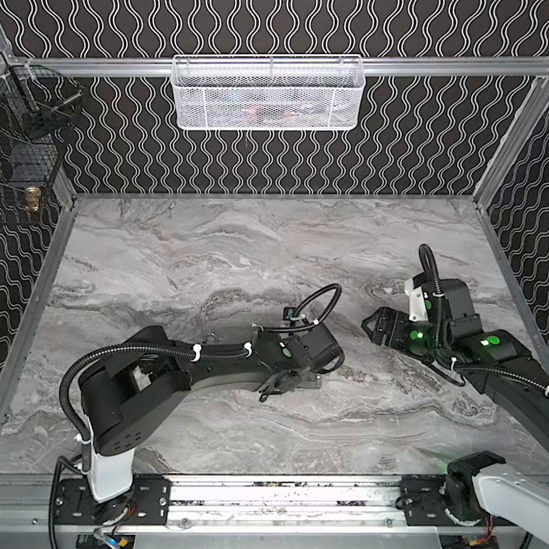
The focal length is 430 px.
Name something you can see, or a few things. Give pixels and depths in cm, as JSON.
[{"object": "brass padlock in basket", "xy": [33, 193], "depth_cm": 82.8}]
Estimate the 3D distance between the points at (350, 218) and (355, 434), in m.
0.56
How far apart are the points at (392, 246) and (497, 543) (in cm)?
63.3
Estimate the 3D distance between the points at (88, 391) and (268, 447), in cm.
44.3
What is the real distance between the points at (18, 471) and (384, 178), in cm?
108.5
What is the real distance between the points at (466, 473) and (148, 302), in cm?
70.2
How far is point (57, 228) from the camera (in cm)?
121.7
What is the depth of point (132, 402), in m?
0.47
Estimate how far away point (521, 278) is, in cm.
108.5
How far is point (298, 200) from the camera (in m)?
1.22
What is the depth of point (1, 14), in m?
0.87
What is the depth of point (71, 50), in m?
0.94
